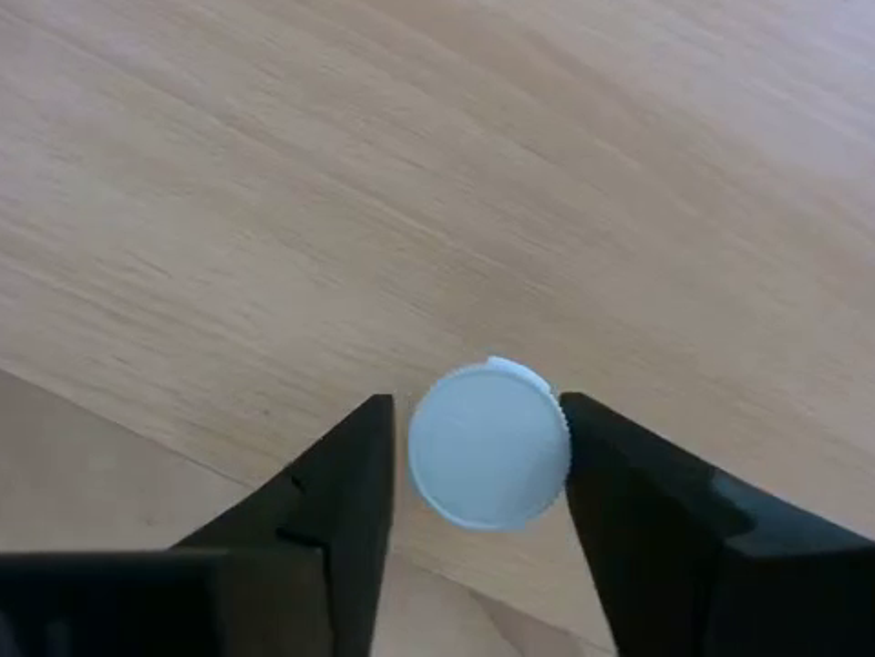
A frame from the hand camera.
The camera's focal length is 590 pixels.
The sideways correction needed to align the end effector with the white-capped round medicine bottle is 2 millimeters left.
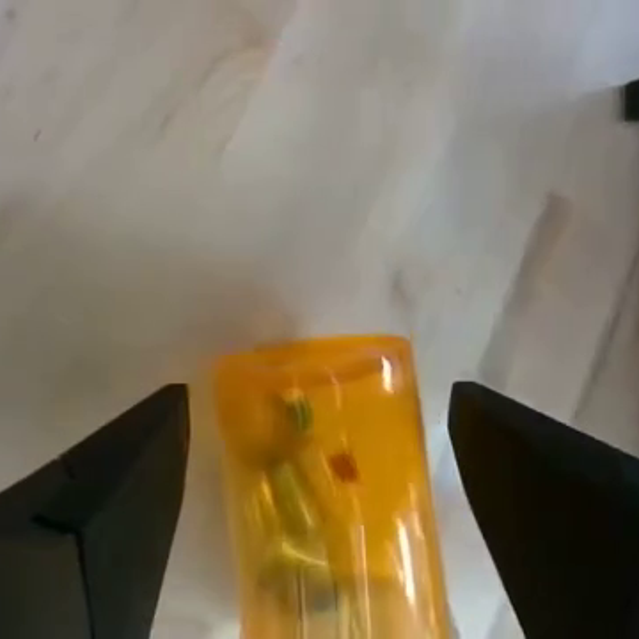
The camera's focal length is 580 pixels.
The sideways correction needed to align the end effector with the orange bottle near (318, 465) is 3 millimeters left.
